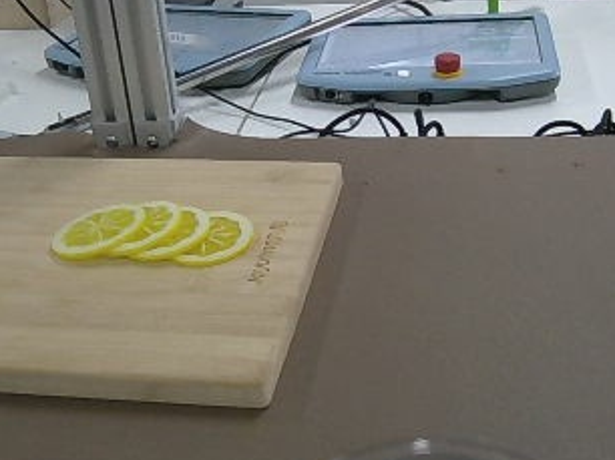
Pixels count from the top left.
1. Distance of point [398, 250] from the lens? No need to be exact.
58 centimetres
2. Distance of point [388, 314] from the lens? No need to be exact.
52 centimetres
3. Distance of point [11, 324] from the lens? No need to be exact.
52 centimetres
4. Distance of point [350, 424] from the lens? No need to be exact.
45 centimetres
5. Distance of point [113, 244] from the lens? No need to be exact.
56 centimetres
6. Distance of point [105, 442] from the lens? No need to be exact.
46 centimetres
